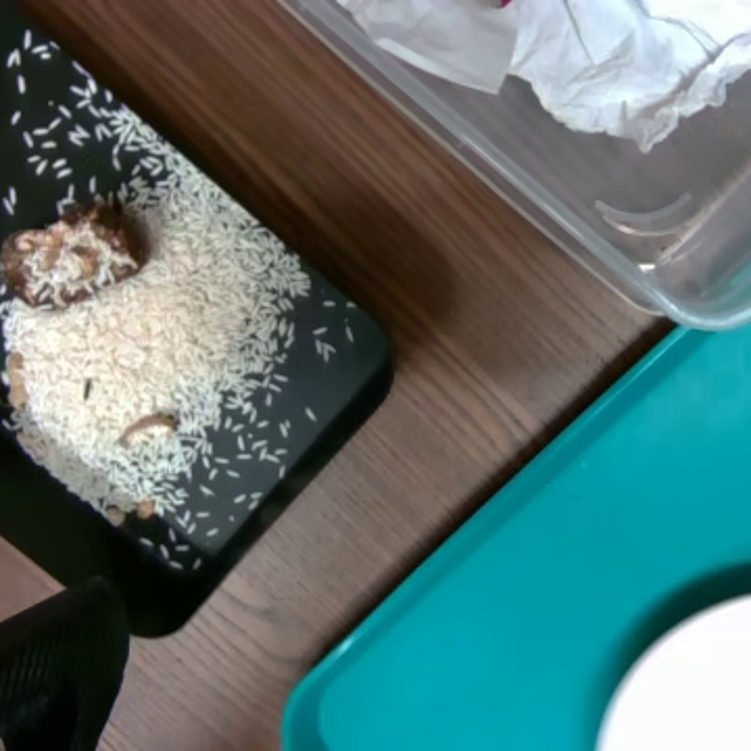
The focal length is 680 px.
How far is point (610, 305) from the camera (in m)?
0.299
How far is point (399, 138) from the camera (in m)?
0.292
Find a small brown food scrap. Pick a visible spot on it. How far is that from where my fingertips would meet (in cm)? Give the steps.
Where the fingertips would meet: pixel (445, 617), depth: about 9.5 cm
Small brown food scrap: pixel (67, 259), depth: about 28.4 cm
Forward = object depth - fingertip depth = 28.4 - 9.5 = 18.9 cm
Right of the fingertips: about -16.1 cm
Down from the fingertips: about -8.4 cm
Distance = sqrt(forward^2 + right^2 + down^2) = sqrt(18.9^2 + (-16.1)^2 + (-8.4)^2) = 26.2 cm
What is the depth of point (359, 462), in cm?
32.2
